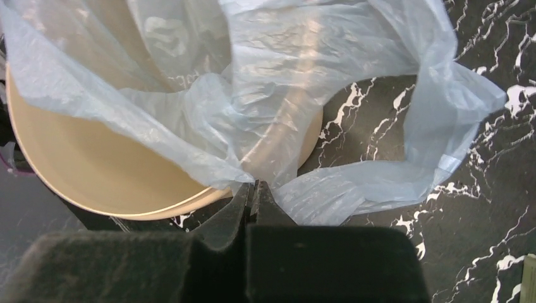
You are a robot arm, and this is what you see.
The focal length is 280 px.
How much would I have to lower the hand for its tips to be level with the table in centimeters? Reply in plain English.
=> The tips are 24 cm up.
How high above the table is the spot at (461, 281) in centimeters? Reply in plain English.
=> It's 0 cm up.
